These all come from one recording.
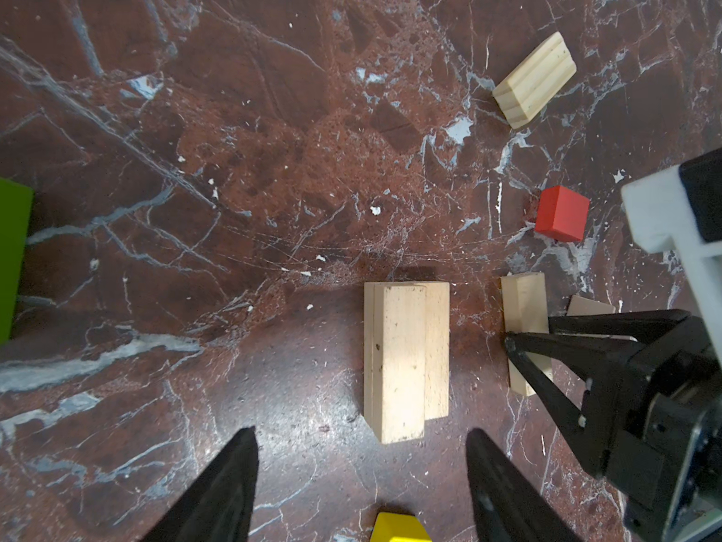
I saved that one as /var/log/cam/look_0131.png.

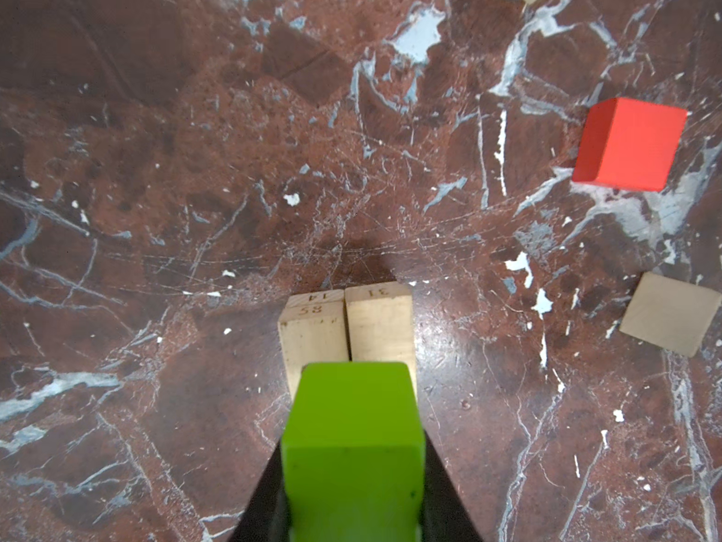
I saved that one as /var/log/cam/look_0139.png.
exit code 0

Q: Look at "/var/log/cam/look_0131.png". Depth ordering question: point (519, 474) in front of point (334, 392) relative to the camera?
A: Yes
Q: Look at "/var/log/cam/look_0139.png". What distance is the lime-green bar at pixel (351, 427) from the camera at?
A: ~6.8 cm
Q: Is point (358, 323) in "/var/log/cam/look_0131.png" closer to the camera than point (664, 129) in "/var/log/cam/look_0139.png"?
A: No
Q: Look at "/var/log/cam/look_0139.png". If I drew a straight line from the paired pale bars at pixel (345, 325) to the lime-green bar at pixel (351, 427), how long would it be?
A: ~5.3 cm
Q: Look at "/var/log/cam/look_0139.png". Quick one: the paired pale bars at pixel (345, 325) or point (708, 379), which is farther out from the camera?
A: Point (708, 379)
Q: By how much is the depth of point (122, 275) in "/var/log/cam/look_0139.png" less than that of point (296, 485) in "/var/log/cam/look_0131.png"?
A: 3.5 cm
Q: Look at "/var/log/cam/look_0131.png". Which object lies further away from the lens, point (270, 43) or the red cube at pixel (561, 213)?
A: The red cube at pixel (561, 213)
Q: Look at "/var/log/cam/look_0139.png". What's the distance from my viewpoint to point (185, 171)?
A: ~12.9 cm
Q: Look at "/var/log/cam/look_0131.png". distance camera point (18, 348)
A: ~13.3 cm
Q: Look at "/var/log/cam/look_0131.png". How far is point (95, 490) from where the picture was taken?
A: ~14.3 cm
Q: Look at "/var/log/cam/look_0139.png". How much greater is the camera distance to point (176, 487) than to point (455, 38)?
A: ~4.1 cm
